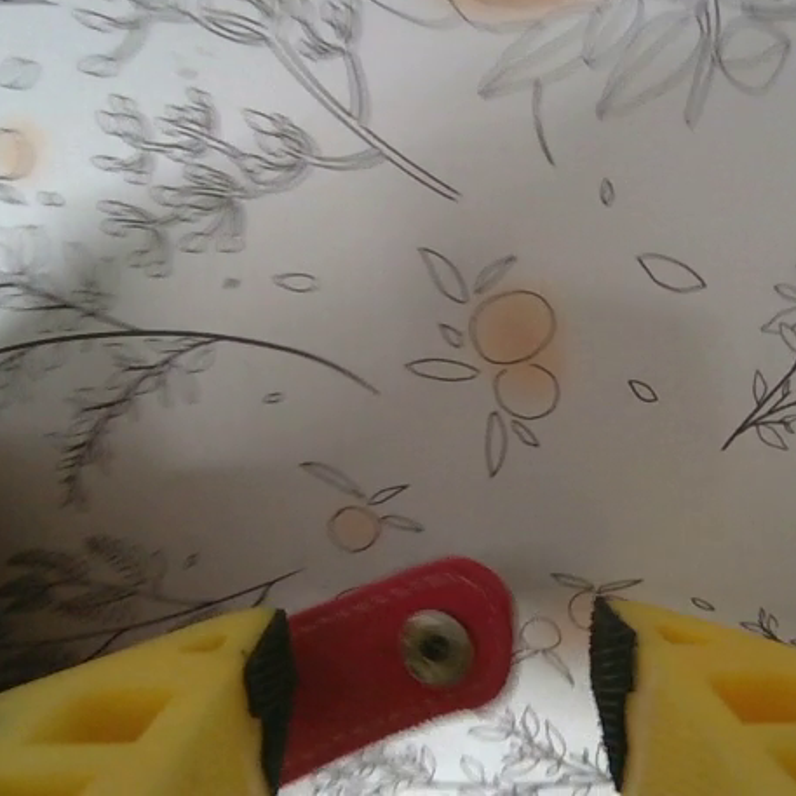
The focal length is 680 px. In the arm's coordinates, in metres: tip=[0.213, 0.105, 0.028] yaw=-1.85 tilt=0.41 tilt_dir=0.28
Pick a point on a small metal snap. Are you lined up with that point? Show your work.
Small metal snap: at (438, 648)
Where the gripper would land: (448, 624)
Offset right in the picture ≈ -0.001 m
Offset up in the picture ≈ -0.003 m
Picture right, in the arm's axes = (cos(yaw), sin(yaw)) = (cos(-1.85), sin(-1.85)) = (-0.276, -0.961)
Picture up, in the arm's axes = (-sin(yaw), cos(yaw)) = (0.961, -0.276)
Move = offset right × picture right + offset up × picture up = -0.001 × (-0.276, -0.961) + (-0.003) × (0.961, -0.276) = (-0.003, 0.002) m
Goal = tip + move = (0.213, 0.105) + (-0.003, 0.002) = (0.210, 0.107) m
Length of the move = √((-0.003)² + 0.002²) = 0.004 m
Lined up (within 0.02 m)? 0.004 < 0.02, so yes
